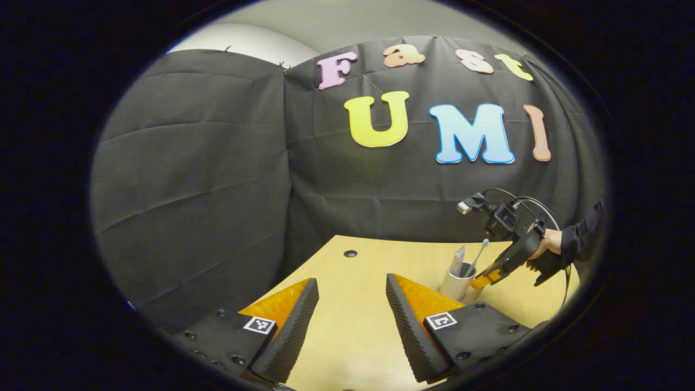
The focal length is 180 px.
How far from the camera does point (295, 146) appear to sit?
3.395 ft

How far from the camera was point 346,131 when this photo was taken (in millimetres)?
899

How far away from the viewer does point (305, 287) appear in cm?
12.0

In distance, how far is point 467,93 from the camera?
55.8 cm

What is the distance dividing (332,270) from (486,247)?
2.540 ft

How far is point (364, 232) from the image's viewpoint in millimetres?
966

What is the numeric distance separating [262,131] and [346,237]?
88.9 cm

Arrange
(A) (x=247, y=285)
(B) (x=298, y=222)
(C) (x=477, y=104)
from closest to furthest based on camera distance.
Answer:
1. (C) (x=477, y=104)
2. (A) (x=247, y=285)
3. (B) (x=298, y=222)

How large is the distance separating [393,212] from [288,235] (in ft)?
2.510

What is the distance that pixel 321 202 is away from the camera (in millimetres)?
1052

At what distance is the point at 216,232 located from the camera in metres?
0.681

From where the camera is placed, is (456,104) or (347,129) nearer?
(456,104)

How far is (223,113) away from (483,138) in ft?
4.292

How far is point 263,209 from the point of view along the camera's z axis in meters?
0.967

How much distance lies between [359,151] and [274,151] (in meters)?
0.547

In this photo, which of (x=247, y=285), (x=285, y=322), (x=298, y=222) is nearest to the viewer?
(x=285, y=322)

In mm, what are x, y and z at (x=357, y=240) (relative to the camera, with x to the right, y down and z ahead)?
(52, 242, 953)

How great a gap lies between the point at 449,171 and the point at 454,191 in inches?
4.45

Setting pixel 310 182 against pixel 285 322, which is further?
pixel 310 182

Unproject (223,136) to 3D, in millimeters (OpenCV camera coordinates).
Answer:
(-633, -380, 657)

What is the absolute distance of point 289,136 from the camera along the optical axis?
1033mm

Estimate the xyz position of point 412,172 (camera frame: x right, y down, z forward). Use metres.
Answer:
(0.317, -0.165, 0.807)

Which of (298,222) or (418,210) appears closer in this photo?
(418,210)
